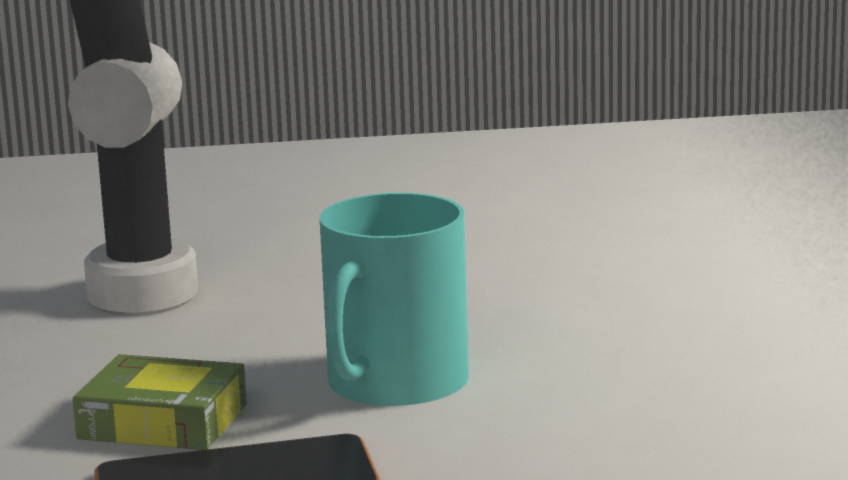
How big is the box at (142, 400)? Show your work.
Actual size ~ 10.3 cm
Edge pixels: (74, 395), (242, 408)
Apparent size = sqrt((242 - 74)**2 + (408 - 395)**2) = 169 px
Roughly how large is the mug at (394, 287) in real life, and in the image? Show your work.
Actual size ~ 14.2 cm
Edge pixels: (390, 193), (401, 405)
Apparent size = sqrt((401 - 390)**2 + (405 - 193)**2) = 212 px
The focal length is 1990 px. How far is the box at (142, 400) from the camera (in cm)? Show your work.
Depth = focal length * actual size / apparent size = 1990 * 10.3 / 169 = 121.3 cm
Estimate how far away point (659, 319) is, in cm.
135.9
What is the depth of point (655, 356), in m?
1.30
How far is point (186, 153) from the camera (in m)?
1.78
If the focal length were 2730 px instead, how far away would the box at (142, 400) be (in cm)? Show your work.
Depth = focal length * actual size / apparent size = 2730 * 10.3 / 169 = 166.4 cm
